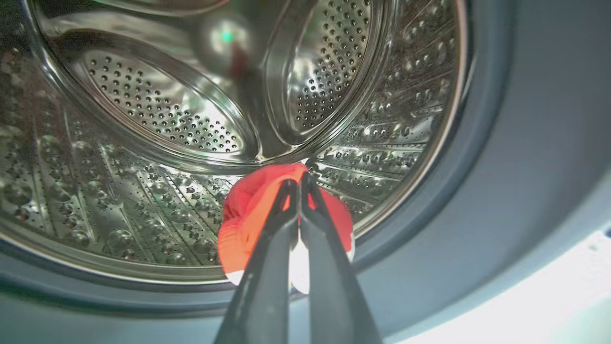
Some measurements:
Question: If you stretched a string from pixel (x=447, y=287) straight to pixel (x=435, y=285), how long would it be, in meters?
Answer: 0.009 meters

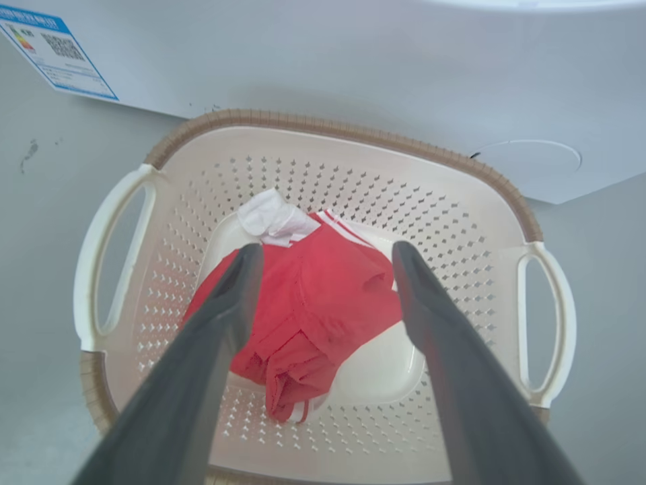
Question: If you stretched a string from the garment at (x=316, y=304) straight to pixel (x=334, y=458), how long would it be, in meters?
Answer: 0.109 meters

